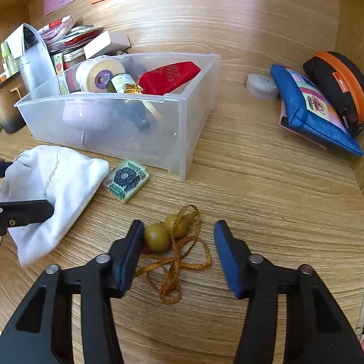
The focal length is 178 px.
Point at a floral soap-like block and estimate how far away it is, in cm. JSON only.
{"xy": [126, 180], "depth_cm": 14.4}
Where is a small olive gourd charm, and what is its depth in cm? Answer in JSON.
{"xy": [160, 237], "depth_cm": 10.8}
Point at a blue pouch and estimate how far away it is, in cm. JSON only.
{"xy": [312, 111], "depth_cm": 14.6}
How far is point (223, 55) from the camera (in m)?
0.28
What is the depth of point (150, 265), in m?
0.11
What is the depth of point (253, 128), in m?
0.21
